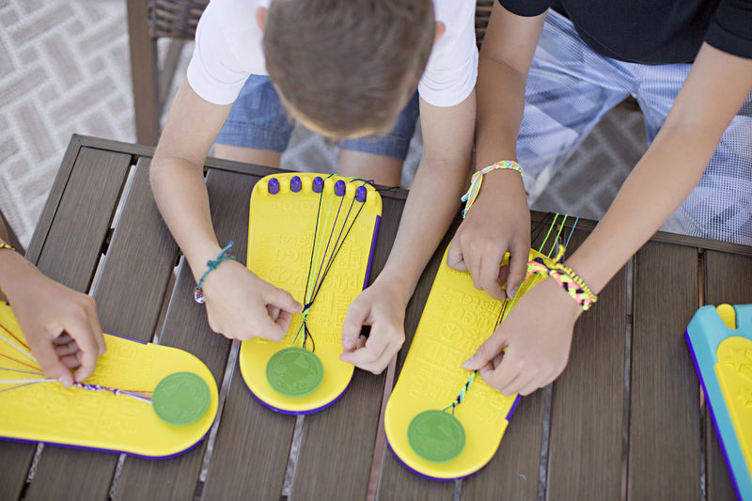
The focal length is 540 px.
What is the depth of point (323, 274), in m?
0.765
